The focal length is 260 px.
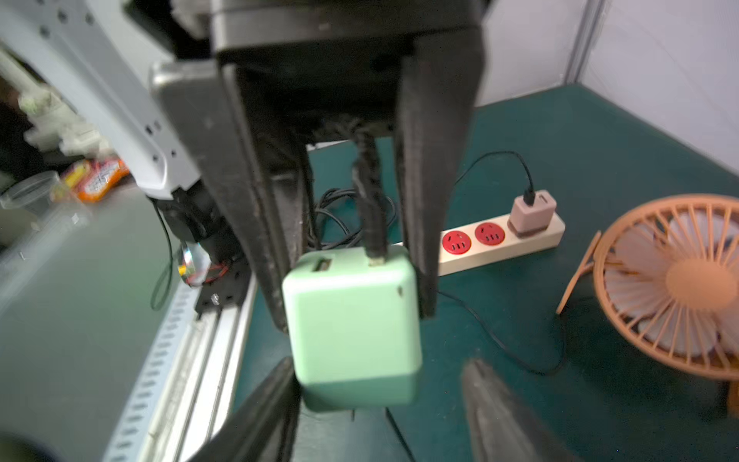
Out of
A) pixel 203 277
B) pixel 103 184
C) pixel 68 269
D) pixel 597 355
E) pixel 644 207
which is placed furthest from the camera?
pixel 103 184

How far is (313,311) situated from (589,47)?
803 mm

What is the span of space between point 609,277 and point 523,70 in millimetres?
554

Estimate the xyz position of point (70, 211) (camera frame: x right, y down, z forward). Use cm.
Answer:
(-73.2, -3.2, 61.8)

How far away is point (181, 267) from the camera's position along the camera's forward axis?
413 millimetres

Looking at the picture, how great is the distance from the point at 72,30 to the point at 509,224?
47.6 centimetres

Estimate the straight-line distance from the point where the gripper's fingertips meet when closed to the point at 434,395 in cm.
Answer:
21.6

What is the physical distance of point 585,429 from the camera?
23.5cm

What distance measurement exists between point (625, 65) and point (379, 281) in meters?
0.738

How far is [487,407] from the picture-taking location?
0.081 m

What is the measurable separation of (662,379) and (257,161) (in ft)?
1.280

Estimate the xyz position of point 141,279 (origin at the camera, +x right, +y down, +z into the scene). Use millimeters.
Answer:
(-400, 85, 439)

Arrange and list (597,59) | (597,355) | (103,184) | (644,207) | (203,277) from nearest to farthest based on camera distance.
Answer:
1. (644,207)
2. (597,355)
3. (203,277)
4. (597,59)
5. (103,184)

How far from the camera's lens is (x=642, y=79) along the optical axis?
1.616ft

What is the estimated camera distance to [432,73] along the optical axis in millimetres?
70

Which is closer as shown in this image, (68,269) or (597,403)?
(597,403)

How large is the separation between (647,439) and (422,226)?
0.316 m

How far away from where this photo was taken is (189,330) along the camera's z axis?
1.177 feet

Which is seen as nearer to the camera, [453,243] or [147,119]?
[147,119]

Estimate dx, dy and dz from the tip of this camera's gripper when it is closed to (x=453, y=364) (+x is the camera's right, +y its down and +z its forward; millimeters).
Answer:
(84, 92, 190)

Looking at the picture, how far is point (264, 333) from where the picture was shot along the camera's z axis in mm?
342

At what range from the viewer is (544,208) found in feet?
1.039

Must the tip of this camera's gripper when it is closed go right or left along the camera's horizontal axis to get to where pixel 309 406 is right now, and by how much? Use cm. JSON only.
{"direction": "left", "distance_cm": 2.2}

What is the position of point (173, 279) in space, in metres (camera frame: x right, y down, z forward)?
(-0.336, 0.083, 0.427)

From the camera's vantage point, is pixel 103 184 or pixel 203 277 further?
pixel 103 184

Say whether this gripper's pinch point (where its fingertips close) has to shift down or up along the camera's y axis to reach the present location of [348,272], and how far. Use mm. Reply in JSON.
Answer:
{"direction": "up", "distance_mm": 38}

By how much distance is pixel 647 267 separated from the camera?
23.2cm
